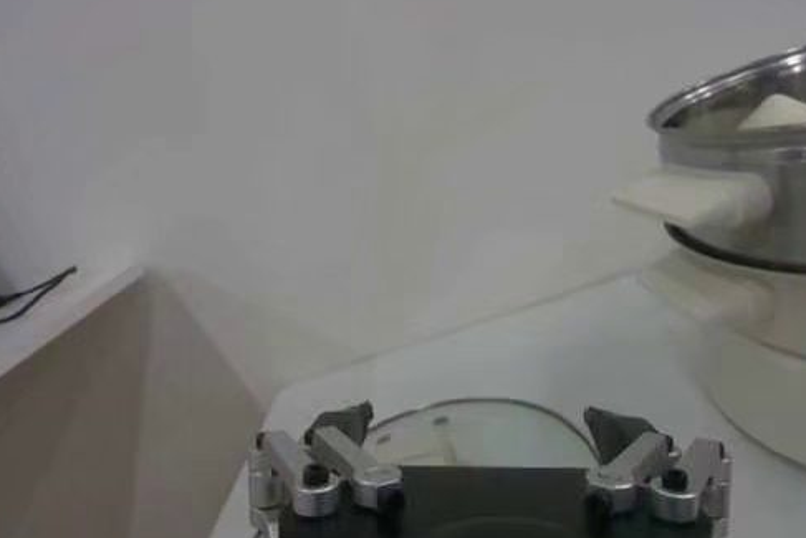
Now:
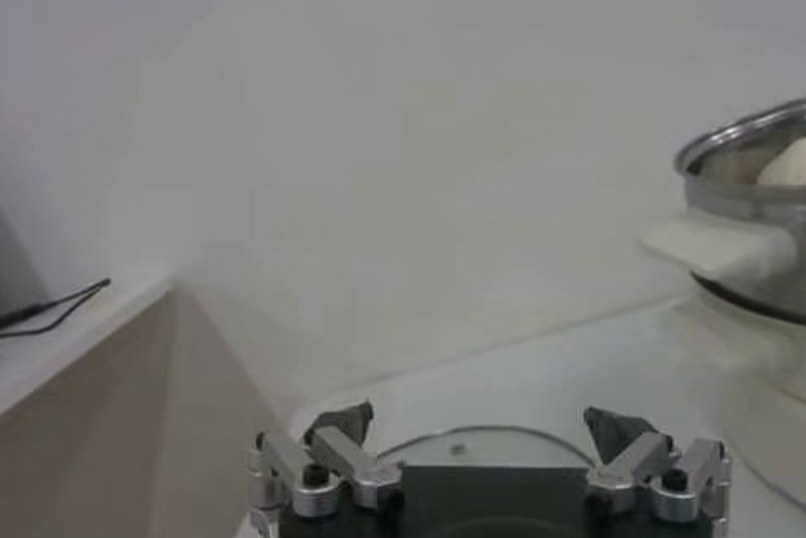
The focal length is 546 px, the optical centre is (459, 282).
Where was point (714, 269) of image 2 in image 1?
[689, 218]
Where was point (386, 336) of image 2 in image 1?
[366, 316]
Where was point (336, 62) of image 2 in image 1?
[303, 34]
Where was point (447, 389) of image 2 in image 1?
[429, 366]
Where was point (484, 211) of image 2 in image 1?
[460, 184]
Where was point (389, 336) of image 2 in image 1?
[369, 316]
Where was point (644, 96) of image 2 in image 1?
[617, 63]
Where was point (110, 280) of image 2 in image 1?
[76, 268]
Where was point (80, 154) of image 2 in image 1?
[39, 138]
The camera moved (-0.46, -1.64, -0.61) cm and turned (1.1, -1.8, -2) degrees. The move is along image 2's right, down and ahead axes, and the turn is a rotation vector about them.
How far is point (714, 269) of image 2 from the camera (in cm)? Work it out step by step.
Same point in image 1: (689, 218)
Lens distortion: small
Without the rotation = (689, 218) rotated by (-1.1, 1.8, 2) degrees = (711, 236)
Disparity in y = 236 - 269 = -33 px
Pixels from centre = 236 - 282 = -46 px
Depth = (focal length * move down - pixels from centre * move ahead) / disparity = (546 * (-1.64) - (-46) * (-0.61)) / (-33) = (-895.44 - 28.06) / (-33) = -923.5 / (-33) = 28.0 cm
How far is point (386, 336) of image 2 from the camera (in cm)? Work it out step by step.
Same point in image 1: (366, 316)
Lens distortion: small
Without the rotation = (366, 316) rotated by (-1.1, 1.8, 2) degrees = (382, 323)
Disparity in y = 323 - 336 = -13 px
Pixels from centre = 323 - 282 = 41 px
Depth = (focal length * move down - pixels from centre * move ahead) / disparity = (546 * (-1.64) - 41 * (-0.61)) / (-13) = (-895.44 - (-25.01)) / (-13) = -870.43 / (-13) = 67.0 cm
